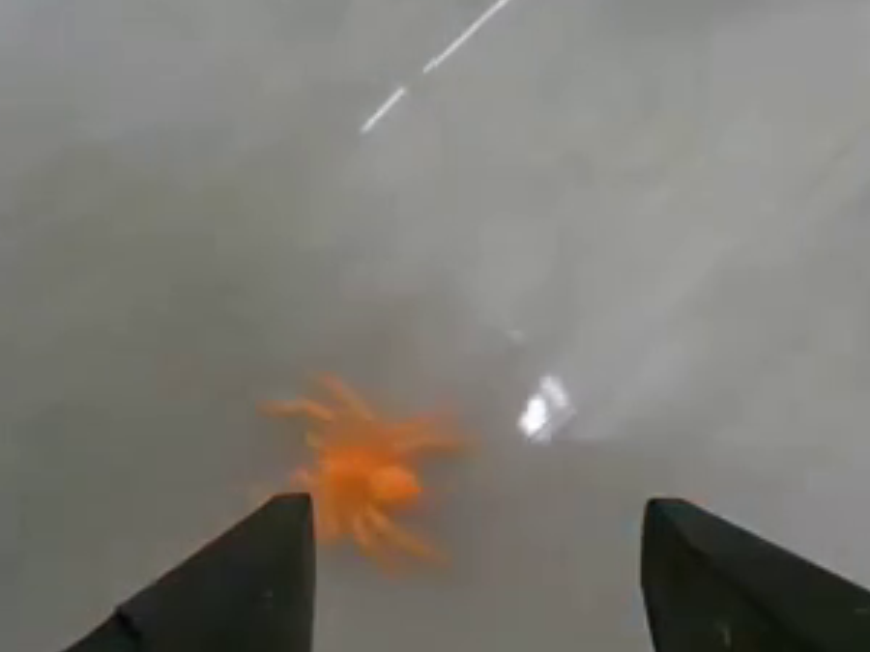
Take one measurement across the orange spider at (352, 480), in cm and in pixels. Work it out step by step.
True size ≈ 2.1 cm
Edge pixels: (329, 539), (380, 412)
Apparent size = √((380 - 329)² + (539 - 412)²) = 137 px
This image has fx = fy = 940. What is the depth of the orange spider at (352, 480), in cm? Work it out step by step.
Distance = focal length · true size / apparent size = 940 · 2.1 / 137 = 14.4 cm
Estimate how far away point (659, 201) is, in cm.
15.3
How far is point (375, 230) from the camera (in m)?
0.148
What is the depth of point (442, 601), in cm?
14.9
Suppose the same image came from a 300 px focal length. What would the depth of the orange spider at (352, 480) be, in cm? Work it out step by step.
Distance = focal length · true size / apparent size = 300 · 2.1 / 137 = 4.6 cm
